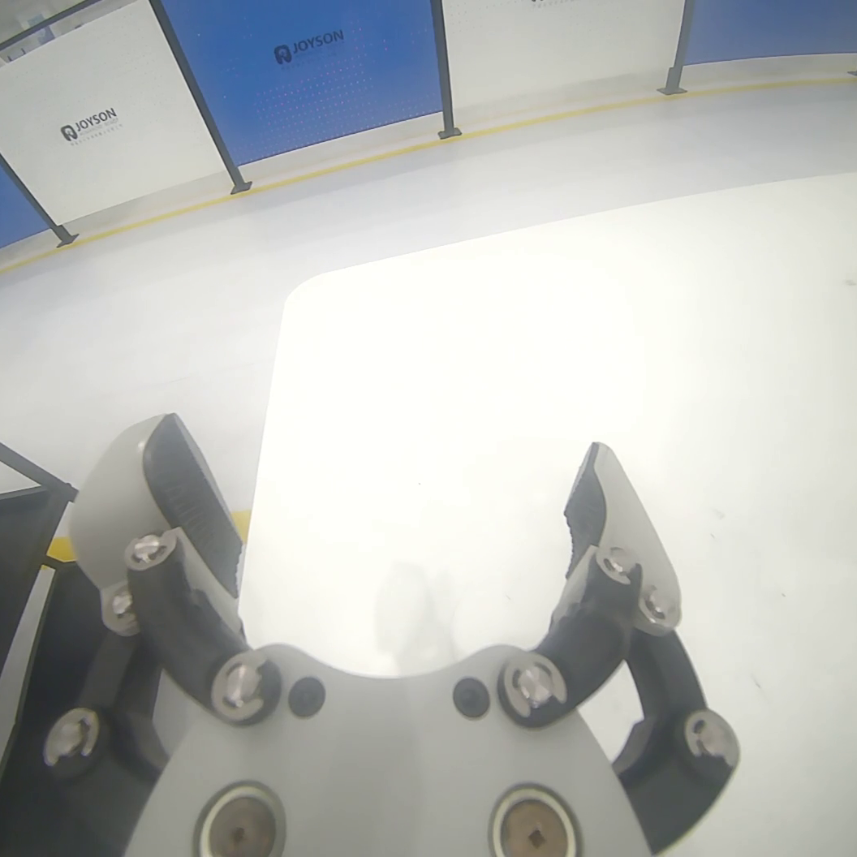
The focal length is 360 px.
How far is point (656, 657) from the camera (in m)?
0.077
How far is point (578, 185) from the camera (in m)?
1.639
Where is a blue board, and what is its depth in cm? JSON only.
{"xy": [286, 75], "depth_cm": 191.5}
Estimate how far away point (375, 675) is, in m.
0.200
